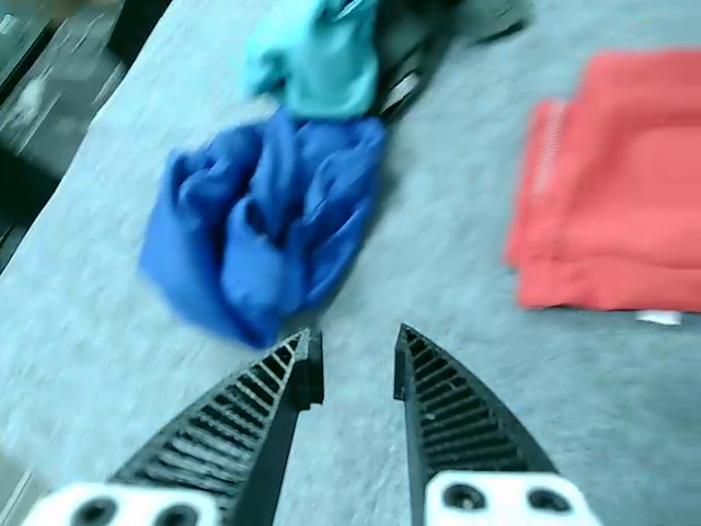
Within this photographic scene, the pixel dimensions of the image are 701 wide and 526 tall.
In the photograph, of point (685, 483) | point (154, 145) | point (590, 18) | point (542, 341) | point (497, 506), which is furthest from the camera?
point (154, 145)

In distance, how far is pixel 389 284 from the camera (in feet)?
1.016

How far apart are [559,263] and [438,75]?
0.162 meters

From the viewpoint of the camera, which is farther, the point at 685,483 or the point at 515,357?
the point at 515,357

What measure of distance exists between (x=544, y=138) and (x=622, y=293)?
0.103m

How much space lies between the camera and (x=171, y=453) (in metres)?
0.087

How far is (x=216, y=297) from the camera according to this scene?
11.29 inches

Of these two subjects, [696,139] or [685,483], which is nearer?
[685,483]

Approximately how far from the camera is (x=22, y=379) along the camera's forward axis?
0.447 m

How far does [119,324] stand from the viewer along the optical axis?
1.358ft

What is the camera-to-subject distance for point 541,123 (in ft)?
0.990

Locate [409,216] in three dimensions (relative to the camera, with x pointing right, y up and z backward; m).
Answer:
(0.046, 0.026, -0.321)

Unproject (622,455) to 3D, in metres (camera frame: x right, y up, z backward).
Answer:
(0.127, -0.088, -0.223)

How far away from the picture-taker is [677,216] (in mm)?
249

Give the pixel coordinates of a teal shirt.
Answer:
[319,59]

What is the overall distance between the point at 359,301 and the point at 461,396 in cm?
21.4

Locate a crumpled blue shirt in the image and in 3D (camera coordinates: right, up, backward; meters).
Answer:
[264, 230], at (-0.044, 0.016, -0.298)

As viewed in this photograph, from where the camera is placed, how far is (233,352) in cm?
34.9

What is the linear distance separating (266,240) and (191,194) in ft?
0.166
